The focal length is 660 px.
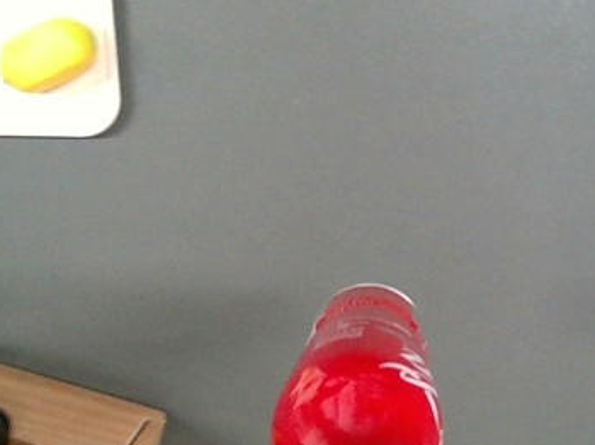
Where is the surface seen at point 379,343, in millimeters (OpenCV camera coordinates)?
(25, 37, 195)

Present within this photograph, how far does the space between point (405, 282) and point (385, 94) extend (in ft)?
0.571

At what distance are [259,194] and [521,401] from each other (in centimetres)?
33.0

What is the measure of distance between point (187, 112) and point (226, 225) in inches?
4.10

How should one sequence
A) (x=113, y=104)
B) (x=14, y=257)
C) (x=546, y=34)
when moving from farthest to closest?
(x=14, y=257), (x=113, y=104), (x=546, y=34)

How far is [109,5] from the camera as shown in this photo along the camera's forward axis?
57.8 cm

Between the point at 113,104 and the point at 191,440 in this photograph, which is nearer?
the point at 113,104

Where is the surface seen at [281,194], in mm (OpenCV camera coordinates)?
(-13, -25, 602)

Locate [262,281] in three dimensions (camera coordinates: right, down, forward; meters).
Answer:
(-0.032, 0.055, 0.621)

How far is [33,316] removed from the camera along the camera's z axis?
2.122 ft

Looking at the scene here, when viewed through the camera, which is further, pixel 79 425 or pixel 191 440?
pixel 191 440

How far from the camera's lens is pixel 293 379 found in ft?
0.618

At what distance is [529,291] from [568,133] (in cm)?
15.2

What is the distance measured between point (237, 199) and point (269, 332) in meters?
0.131

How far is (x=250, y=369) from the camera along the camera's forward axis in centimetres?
64.2

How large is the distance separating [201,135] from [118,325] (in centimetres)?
20.0

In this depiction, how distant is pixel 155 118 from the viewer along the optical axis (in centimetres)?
59.7

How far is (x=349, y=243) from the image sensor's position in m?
0.607

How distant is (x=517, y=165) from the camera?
1.900 ft

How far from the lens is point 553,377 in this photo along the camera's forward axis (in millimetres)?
620

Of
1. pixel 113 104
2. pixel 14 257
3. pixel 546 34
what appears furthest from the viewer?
pixel 14 257

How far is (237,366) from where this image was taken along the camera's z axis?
64.2 cm

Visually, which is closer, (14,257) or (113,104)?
(113,104)
